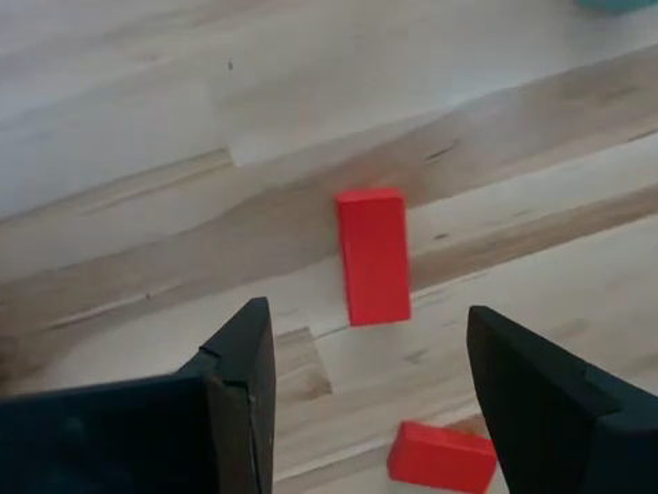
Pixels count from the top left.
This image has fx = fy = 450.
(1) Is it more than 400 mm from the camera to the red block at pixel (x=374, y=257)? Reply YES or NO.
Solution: NO
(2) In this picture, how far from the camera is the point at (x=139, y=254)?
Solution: 227 mm
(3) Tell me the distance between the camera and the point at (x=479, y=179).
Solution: 224 mm
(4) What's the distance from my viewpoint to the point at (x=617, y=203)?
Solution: 230 mm
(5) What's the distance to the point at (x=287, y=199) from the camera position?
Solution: 223 mm
